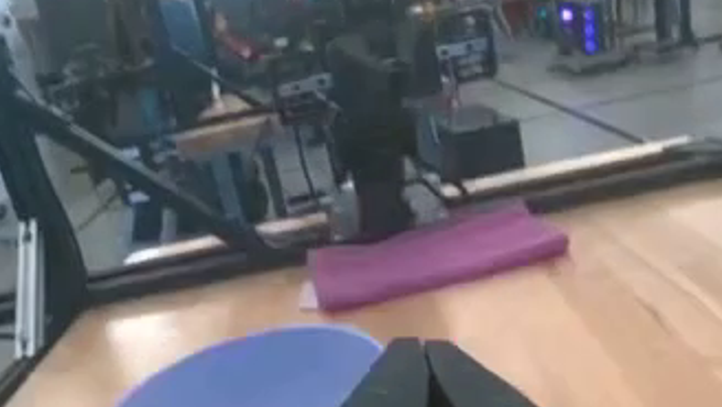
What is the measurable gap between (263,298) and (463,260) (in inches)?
7.91

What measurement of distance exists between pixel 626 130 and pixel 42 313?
10.012ft

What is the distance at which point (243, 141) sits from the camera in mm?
1899

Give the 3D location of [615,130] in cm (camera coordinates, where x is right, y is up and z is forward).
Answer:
(115.7, 32.3, 331.3)

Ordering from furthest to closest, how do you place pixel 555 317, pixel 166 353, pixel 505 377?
pixel 166 353, pixel 555 317, pixel 505 377

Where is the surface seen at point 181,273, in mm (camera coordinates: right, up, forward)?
(-194, -77, 762)

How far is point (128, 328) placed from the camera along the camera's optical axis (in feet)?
2.261

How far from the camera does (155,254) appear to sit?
34.34 inches

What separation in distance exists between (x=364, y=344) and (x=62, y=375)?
1.184ft

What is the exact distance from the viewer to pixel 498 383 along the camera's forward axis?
9.1cm

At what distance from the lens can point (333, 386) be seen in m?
0.391

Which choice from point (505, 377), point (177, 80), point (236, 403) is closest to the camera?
point (236, 403)

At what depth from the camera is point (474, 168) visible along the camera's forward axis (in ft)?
7.549

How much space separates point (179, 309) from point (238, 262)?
0.087 m

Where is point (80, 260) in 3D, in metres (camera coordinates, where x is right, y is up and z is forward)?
(-0.309, -0.064, 0.775)

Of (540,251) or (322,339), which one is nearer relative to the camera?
(322,339)

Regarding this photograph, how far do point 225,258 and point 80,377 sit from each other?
217mm

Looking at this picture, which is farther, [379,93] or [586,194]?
[586,194]

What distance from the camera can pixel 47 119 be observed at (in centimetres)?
70.2

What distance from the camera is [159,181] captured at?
2.449 feet

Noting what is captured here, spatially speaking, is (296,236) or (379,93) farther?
(296,236)

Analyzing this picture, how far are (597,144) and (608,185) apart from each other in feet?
8.443

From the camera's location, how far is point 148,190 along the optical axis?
74.4 centimetres
